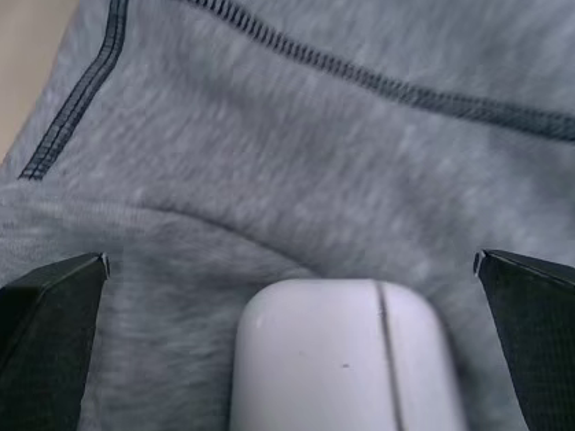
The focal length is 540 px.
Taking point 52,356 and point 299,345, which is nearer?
point 52,356

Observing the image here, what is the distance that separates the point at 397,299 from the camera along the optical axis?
0.11 meters

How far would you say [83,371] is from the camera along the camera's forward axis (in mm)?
84

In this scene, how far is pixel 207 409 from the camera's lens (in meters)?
0.10

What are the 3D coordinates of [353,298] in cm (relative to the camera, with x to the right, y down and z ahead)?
(1.2, 1.6, 10.6)

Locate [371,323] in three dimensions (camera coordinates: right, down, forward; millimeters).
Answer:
(15, 20, 104)

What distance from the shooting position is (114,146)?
123 mm

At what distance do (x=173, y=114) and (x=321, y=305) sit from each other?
0.192 feet

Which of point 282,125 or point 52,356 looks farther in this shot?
point 282,125

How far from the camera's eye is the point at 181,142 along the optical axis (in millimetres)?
127

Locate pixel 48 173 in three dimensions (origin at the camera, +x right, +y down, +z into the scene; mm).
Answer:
(-54, -9, 117)

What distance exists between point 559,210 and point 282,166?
6.0 cm

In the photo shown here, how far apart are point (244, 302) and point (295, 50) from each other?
0.198 feet

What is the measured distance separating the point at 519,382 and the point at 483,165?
5.0cm

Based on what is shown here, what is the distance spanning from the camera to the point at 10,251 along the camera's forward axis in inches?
4.16

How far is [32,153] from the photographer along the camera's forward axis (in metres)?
0.12

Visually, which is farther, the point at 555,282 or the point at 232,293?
the point at 232,293

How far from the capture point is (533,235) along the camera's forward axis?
11.9 centimetres

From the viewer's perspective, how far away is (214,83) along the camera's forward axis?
0.13 meters

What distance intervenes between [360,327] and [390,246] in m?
0.02
